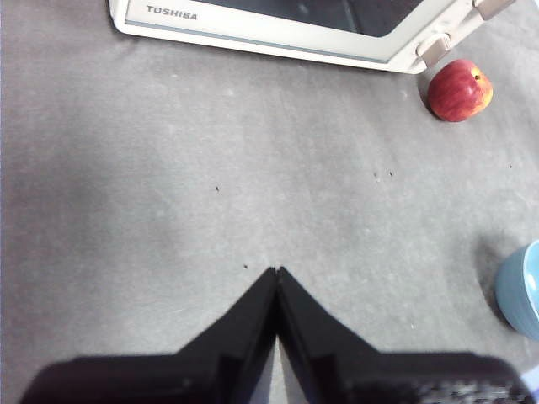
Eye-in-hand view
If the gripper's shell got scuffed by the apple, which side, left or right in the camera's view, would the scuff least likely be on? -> Left
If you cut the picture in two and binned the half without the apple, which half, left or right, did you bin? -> Left
